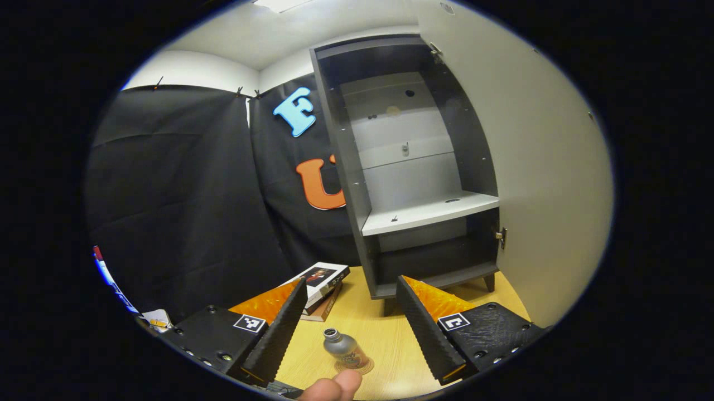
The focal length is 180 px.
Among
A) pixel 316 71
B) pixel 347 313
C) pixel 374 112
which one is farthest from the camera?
pixel 374 112

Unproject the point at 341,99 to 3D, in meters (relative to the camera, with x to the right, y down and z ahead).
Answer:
(-0.054, -0.400, 0.521)

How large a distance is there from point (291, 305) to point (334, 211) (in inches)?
28.44

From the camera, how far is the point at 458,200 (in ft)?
1.39

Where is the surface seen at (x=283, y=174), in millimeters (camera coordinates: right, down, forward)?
(-381, -162, 863)

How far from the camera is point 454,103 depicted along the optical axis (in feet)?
1.28

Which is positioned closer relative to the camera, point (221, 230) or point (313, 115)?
point (221, 230)

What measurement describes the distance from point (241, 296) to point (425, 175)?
1.03m

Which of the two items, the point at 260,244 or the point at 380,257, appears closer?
the point at 380,257

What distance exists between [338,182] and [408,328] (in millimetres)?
703

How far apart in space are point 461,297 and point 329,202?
2.280ft

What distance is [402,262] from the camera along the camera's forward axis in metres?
0.52

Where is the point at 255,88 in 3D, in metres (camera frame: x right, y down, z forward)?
(-0.770, -0.974, 0.916)

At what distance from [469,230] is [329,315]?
22.94 inches

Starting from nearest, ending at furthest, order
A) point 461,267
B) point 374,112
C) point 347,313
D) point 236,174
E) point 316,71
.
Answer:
1. point 316,71
2. point 461,267
3. point 347,313
4. point 374,112
5. point 236,174

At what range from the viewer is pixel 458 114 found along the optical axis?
1.304 feet

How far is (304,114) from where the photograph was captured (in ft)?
2.75

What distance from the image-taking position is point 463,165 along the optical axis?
1.624 ft

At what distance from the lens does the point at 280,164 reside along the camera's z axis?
33.93 inches

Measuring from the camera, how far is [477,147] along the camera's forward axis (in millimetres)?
371

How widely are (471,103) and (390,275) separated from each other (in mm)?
560

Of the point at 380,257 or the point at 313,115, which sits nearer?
the point at 380,257

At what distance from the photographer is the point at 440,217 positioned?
1.100 feet
